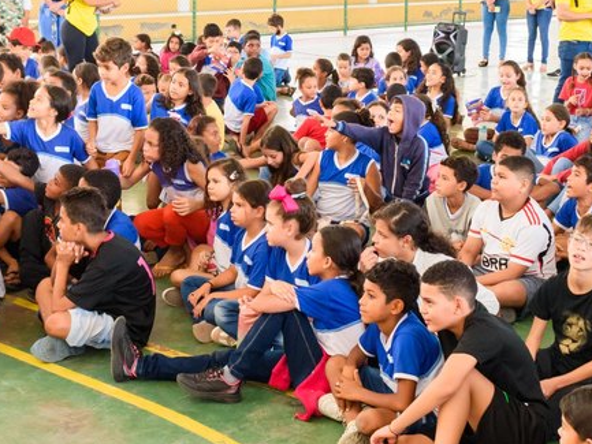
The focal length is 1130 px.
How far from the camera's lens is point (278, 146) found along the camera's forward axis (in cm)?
728

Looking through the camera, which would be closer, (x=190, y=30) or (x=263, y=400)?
(x=263, y=400)

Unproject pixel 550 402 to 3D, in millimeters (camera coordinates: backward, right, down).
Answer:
(-4664, 1036, 732)

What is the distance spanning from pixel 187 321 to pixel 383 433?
84.9 inches

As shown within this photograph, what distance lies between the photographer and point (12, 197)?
6599mm

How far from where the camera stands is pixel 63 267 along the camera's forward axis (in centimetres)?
553

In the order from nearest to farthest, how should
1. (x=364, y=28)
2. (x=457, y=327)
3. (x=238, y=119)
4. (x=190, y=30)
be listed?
(x=457, y=327), (x=238, y=119), (x=190, y=30), (x=364, y=28)

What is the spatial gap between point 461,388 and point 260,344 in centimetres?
116

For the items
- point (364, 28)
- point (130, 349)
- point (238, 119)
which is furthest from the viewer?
point (364, 28)

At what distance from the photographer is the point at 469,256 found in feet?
19.6

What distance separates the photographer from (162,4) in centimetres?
2177

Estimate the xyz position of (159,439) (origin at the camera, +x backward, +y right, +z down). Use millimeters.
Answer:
(-4687, -562, 889)

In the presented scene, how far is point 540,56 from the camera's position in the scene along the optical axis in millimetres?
17695

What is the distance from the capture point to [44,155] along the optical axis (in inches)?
270

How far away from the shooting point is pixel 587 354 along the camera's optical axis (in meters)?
4.80

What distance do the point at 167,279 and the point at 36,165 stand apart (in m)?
1.04

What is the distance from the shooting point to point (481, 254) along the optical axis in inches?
236

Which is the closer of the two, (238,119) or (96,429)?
(96,429)

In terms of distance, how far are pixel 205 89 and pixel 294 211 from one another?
4752 mm

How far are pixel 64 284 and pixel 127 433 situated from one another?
1.13m

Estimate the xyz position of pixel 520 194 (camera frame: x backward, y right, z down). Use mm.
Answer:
(-5810, 1152, -143)

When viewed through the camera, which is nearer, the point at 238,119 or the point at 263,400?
the point at 263,400

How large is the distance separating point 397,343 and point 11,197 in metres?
3.04
